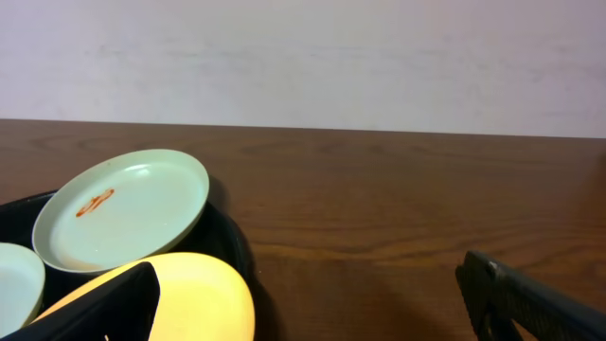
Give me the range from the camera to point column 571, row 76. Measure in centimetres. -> approximately 54.4 centimetres
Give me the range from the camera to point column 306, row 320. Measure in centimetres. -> approximately 26.3 centimetres
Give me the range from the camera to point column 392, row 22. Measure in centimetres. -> approximately 51.3 centimetres
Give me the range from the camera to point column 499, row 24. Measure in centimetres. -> approximately 50.7 centimetres
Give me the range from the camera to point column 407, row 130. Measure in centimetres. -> approximately 61.3 centimetres
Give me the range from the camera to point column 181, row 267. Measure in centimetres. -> approximately 26.6 centimetres
